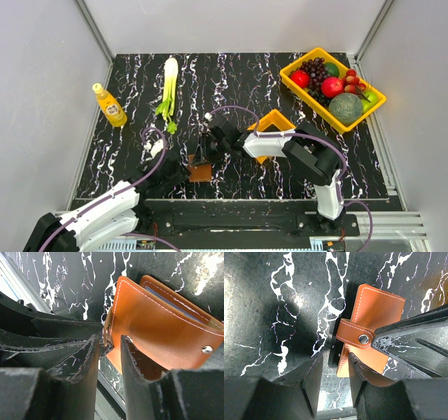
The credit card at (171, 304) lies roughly 2.2 inches from the fingertips.
